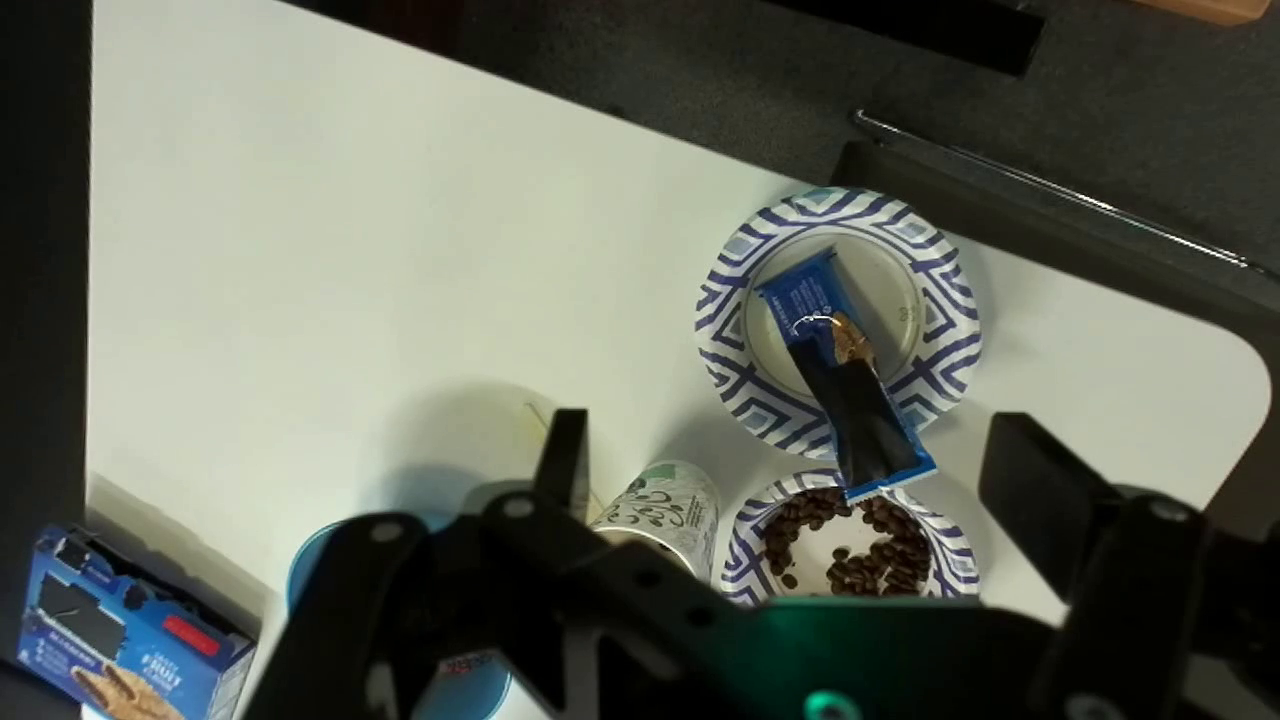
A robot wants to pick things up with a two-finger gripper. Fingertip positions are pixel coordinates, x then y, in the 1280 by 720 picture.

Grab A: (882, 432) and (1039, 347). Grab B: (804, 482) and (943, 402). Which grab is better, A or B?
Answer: B

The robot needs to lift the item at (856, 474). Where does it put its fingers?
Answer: [[803, 453], [927, 396]]

